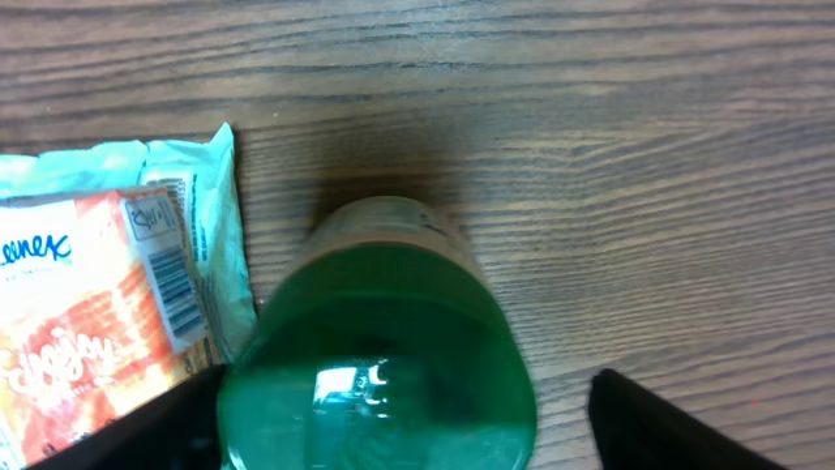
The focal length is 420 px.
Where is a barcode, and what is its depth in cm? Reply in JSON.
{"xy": [180, 311], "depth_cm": 12.2}
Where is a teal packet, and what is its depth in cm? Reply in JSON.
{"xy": [189, 167], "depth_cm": 13.8}
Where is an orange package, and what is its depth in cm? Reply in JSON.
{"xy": [106, 338], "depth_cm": 11.3}
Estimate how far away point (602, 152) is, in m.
0.155
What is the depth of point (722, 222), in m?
0.164
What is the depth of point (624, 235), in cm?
16.4
